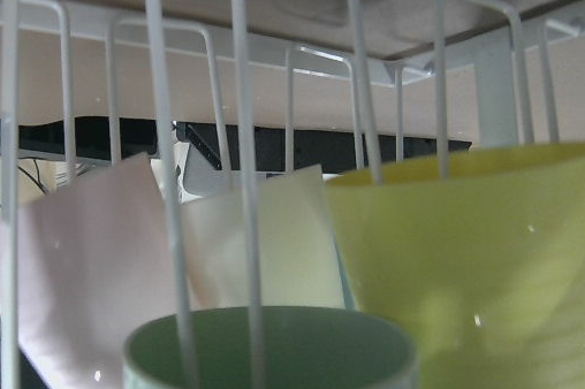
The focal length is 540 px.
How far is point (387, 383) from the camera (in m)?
0.11
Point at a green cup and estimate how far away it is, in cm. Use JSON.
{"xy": [342, 367], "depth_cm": 15.1}
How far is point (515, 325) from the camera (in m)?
0.13
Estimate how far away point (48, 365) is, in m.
0.17
